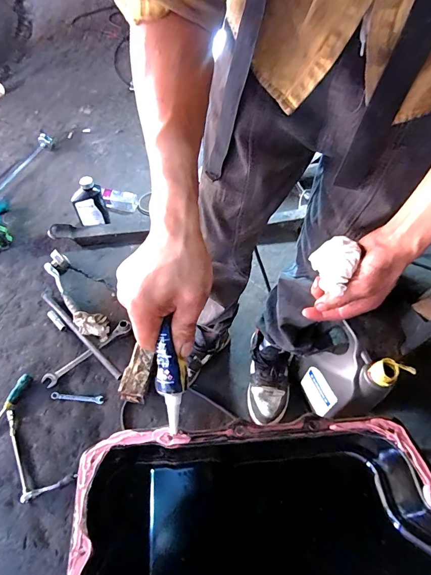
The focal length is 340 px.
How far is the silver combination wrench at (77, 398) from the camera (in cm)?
92.8
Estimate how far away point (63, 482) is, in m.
0.808
